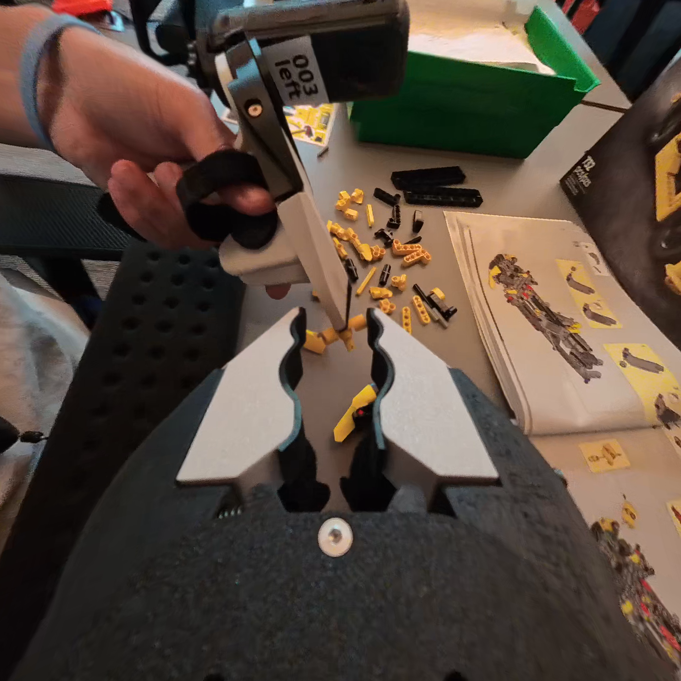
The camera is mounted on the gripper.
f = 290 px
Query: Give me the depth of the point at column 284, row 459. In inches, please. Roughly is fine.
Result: 3 in
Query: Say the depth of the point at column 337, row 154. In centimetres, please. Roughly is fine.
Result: 37 cm
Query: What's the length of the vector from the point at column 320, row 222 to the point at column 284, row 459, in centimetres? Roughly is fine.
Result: 11 cm
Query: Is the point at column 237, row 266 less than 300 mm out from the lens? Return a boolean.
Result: True
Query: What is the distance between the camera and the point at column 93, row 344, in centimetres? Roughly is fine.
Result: 20 cm
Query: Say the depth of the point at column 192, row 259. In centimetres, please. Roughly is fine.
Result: 25 cm
